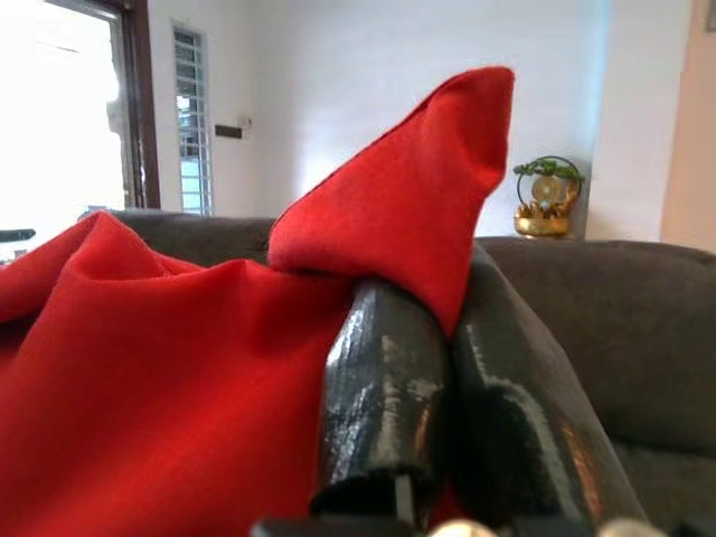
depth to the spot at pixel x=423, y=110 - 3 inches.
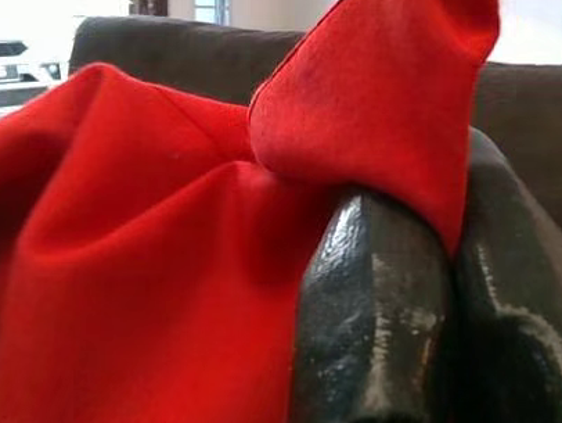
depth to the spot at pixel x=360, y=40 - 3 inches.
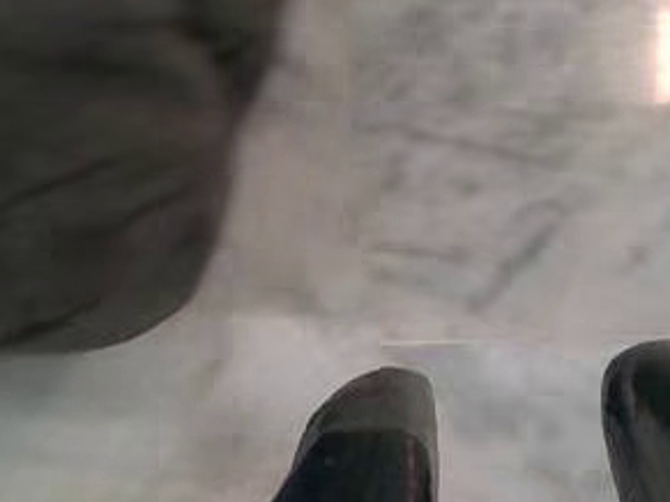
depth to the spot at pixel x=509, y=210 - 27 inches.
